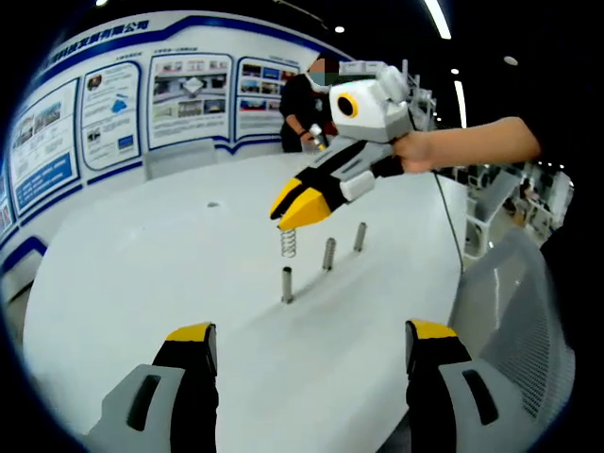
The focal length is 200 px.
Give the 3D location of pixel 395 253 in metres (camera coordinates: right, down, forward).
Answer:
(0.182, 0.045, 0.379)

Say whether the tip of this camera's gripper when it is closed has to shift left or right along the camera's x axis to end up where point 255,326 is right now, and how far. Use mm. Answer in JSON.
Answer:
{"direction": "left", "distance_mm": 68}

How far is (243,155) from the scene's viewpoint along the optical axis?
2.290 meters

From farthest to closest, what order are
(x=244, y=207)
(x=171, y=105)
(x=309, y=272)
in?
1. (x=171, y=105)
2. (x=244, y=207)
3. (x=309, y=272)

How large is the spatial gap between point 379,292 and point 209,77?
2395 millimetres

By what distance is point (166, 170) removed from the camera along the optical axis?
32.57 inches

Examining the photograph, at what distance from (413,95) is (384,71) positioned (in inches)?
119.86

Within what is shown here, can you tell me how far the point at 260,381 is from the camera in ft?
0.532

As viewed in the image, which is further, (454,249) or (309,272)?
(454,249)

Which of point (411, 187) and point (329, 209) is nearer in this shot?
point (329, 209)

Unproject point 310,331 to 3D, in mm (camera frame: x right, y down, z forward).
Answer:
(5, 124, 225)

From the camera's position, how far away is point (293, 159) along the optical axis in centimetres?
113.2

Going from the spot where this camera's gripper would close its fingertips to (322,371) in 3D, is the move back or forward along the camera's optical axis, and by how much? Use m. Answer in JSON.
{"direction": "forward", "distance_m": 0.064}

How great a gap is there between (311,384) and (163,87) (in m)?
2.346

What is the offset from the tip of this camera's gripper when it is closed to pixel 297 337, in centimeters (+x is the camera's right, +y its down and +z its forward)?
(-1.4, 6.9, 10.1)

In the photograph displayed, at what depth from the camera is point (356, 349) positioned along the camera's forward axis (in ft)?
0.669

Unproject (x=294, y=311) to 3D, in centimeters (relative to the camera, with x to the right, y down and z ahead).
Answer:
(-1.6, 10.7, 25.1)

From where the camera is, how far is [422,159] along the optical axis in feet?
0.639

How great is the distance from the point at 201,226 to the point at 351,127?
1.250ft

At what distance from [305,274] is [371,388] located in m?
0.200

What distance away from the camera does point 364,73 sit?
76.85 inches

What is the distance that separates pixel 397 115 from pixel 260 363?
11.58 inches

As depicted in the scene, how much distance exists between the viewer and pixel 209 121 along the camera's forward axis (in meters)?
1.754

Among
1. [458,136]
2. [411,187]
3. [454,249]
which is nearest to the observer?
[458,136]

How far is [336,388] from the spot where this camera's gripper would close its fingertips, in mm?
119

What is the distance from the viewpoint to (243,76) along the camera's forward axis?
68.28 inches

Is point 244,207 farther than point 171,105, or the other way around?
point 171,105
